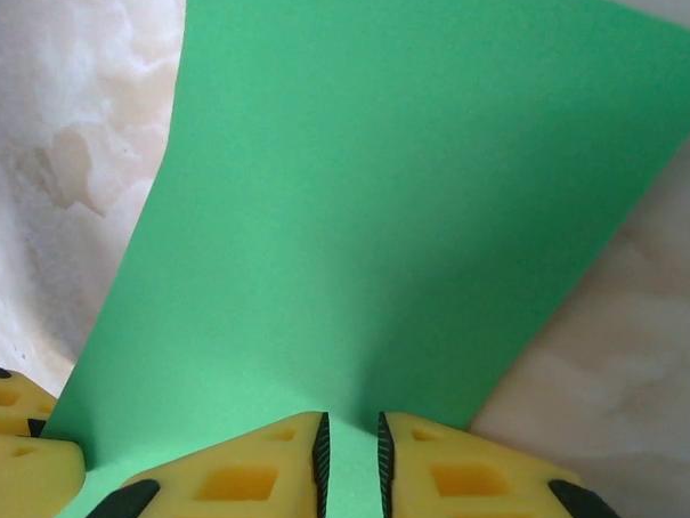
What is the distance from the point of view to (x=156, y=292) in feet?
0.410

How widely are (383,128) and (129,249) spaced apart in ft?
0.288

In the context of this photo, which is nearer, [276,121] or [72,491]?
[276,121]

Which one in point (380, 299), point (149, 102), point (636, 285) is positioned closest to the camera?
point (636, 285)

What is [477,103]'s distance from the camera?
0.067 metres

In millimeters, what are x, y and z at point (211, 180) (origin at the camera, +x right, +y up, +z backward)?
(-32, 18, -107)

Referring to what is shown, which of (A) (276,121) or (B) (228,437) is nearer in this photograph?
(A) (276,121)

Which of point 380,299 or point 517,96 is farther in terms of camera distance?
point 380,299

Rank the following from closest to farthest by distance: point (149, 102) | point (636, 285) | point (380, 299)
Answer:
point (636, 285)
point (380, 299)
point (149, 102)

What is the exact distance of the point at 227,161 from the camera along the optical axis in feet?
0.336

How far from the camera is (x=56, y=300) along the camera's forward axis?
0.602 feet

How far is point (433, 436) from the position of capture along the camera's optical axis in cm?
7.7

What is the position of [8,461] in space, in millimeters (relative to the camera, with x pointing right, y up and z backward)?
(-87, -52, -116)

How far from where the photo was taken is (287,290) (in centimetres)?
10.0

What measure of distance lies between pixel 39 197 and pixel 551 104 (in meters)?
0.179

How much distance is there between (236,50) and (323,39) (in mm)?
23

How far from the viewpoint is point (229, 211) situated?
0.105 meters

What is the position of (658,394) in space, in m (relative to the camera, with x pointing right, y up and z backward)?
(0.044, -0.019, -0.062)

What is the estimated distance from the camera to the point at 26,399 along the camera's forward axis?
5.54 inches

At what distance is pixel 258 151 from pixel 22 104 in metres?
0.117

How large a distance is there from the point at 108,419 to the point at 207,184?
84 mm

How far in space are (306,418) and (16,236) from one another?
17.6 centimetres

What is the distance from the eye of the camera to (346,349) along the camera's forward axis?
0.308 ft
